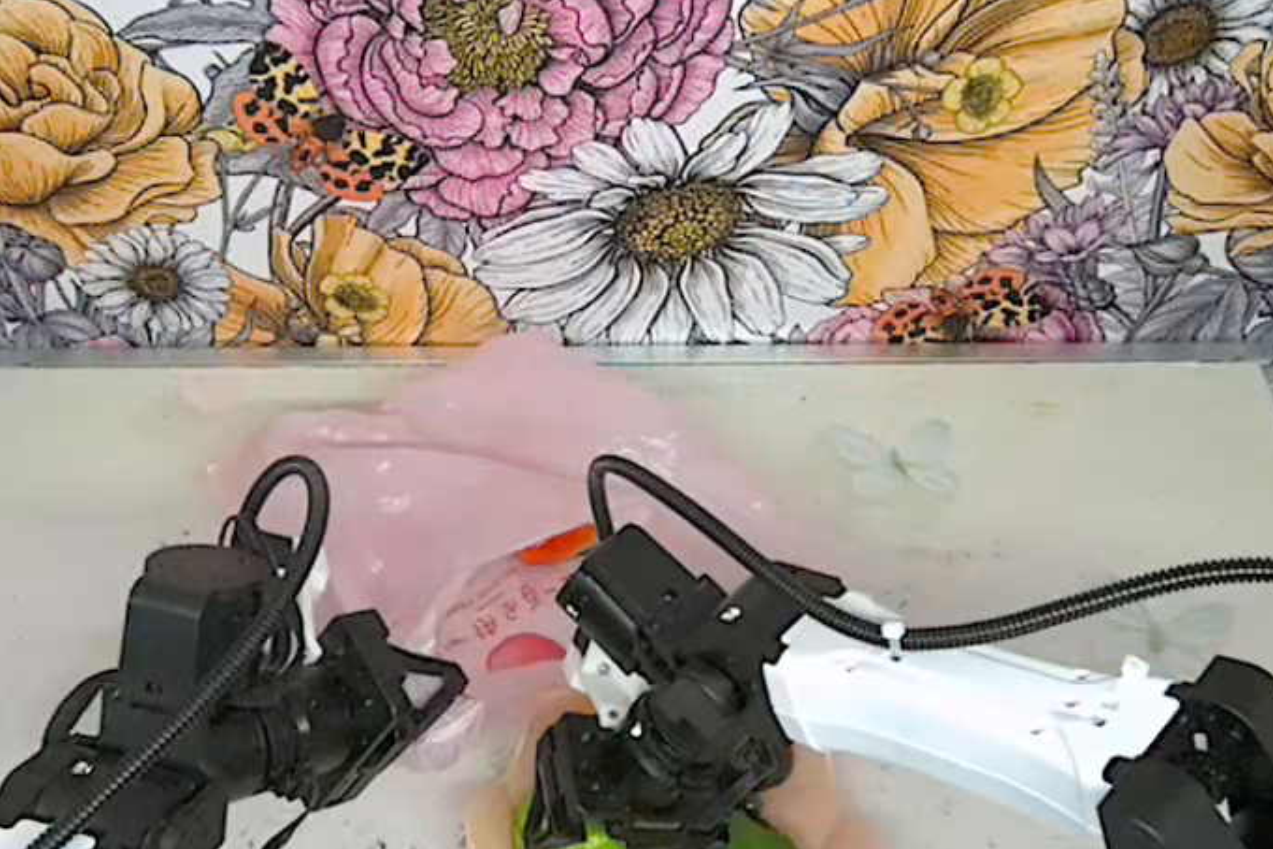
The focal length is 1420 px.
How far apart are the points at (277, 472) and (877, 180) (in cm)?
62.8
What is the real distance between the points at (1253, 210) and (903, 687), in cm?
78.6
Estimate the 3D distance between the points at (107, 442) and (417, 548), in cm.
37.3
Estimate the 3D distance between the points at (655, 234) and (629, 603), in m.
0.525
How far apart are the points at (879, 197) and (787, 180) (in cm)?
7.7
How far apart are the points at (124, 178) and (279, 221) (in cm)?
12.7
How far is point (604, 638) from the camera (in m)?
0.767
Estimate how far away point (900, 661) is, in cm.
61.6
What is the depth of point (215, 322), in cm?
126.9
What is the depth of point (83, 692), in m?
0.647
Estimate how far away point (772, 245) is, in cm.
121.0
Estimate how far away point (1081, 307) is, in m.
1.269
